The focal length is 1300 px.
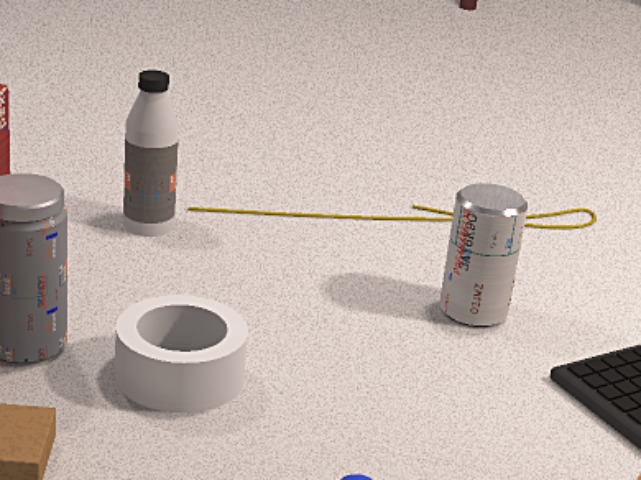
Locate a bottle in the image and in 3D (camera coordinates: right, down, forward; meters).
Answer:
(150, 158), at (-0.169, -0.081, 1.294)

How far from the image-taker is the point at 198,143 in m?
1.562

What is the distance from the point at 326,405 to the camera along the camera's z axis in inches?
42.83

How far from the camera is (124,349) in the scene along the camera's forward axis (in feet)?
3.465

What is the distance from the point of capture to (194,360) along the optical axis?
3.414 ft

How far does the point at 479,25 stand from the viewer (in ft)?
6.879

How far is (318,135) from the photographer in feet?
5.313

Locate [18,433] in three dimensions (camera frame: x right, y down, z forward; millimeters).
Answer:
(-225, 144, 966)

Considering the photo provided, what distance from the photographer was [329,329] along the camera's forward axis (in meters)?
1.199

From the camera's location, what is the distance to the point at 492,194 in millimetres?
1204
